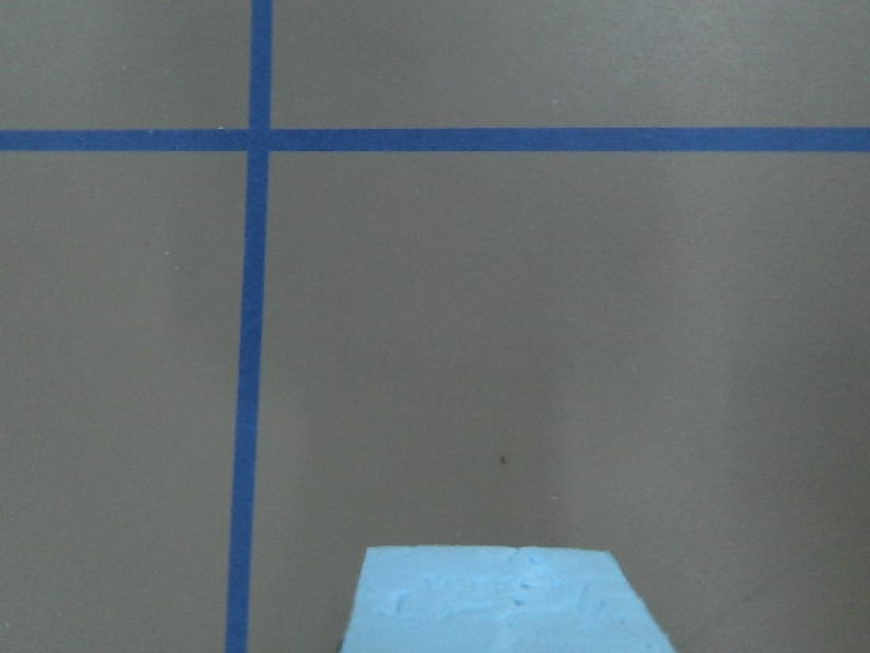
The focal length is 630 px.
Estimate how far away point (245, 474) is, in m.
0.28
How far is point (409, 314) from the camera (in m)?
0.27
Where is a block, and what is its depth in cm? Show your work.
Pixel: (496, 611)
Opposite edges: (355, 599), (639, 599)
Size in the image = 639 − 355 = 284 px
Actual size ≈ 6.4 cm
Distance = focal length × actual size ÷ size in the image = 630 × 6.4 ÷ 284 = 14.2 cm
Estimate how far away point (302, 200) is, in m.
0.28
